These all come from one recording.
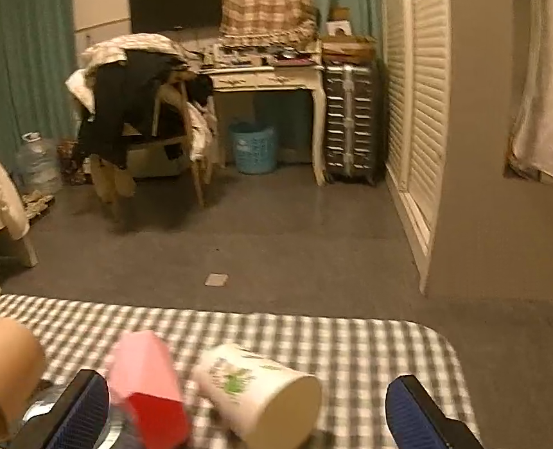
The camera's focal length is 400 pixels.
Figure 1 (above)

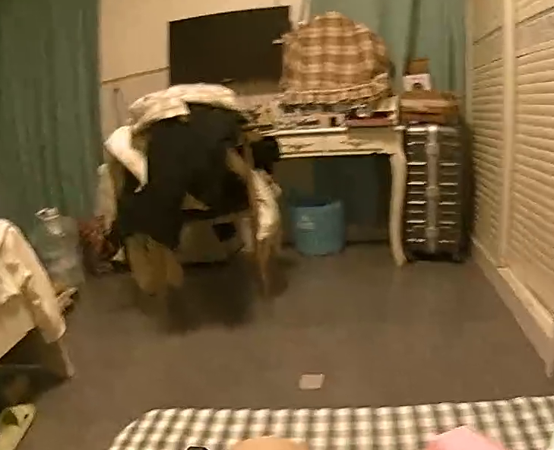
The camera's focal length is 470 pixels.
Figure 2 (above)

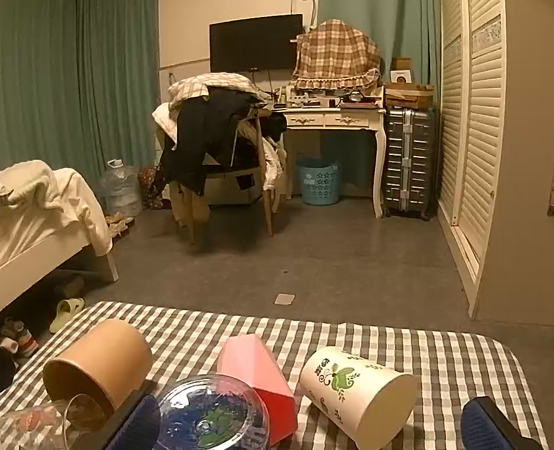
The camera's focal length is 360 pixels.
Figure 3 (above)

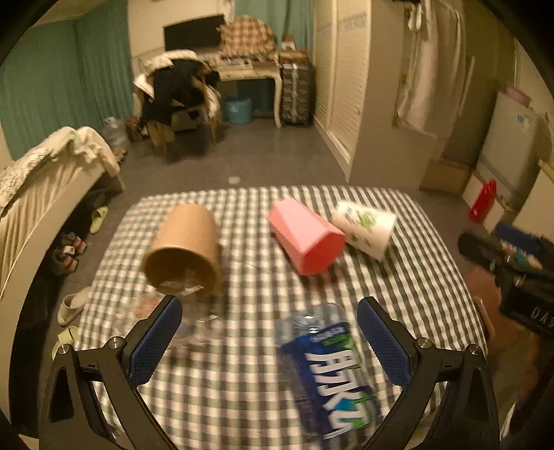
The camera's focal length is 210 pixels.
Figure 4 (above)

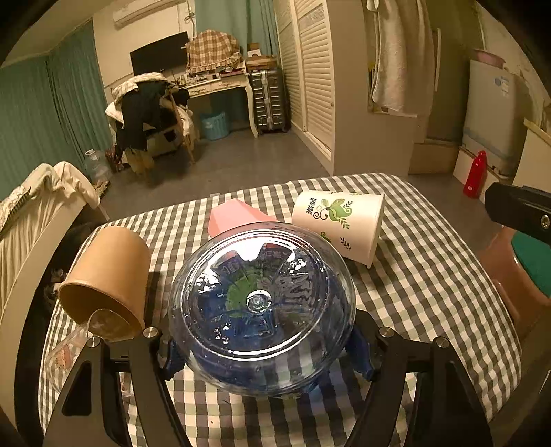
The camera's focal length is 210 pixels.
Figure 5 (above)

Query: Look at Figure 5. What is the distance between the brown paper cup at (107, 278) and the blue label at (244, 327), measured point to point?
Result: 0.12 m
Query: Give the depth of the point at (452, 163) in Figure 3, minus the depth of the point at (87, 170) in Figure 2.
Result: -1.19 m
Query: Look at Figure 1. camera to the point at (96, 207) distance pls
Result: 2.15 m
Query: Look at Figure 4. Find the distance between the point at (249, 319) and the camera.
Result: 0.22 m
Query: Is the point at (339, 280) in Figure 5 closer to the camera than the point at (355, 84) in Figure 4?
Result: yes
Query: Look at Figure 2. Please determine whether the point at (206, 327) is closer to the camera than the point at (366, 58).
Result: yes
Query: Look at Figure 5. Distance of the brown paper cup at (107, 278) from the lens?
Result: 0.12 m
